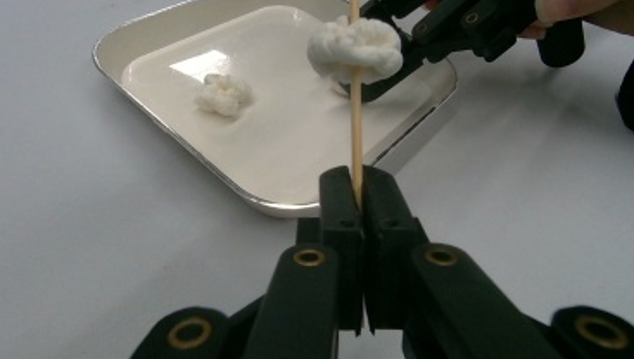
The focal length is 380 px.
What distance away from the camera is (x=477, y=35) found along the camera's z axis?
0.158 metres

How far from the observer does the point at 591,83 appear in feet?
0.839

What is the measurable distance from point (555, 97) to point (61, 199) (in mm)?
277

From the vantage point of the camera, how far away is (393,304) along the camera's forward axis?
0.075 m

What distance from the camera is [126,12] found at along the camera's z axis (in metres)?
0.234

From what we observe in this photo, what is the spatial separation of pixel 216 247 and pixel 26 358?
0.065 m

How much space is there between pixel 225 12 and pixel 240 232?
154 mm

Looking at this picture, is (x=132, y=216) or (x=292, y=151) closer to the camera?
(x=132, y=216)

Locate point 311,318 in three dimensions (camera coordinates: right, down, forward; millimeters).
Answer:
(-1, 21, 56)

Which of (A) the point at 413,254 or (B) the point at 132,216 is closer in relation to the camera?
(A) the point at 413,254

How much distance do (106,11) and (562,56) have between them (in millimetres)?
279

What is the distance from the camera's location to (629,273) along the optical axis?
163 millimetres

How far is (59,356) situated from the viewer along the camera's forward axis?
11.5 centimetres

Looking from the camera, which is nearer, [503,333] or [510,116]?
[503,333]

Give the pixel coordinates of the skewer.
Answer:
(355,81)

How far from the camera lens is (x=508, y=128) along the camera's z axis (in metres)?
0.214

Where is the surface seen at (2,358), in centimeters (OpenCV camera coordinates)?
(-9.5, 5.4, 11.3)

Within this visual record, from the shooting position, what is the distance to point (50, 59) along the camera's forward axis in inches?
7.79
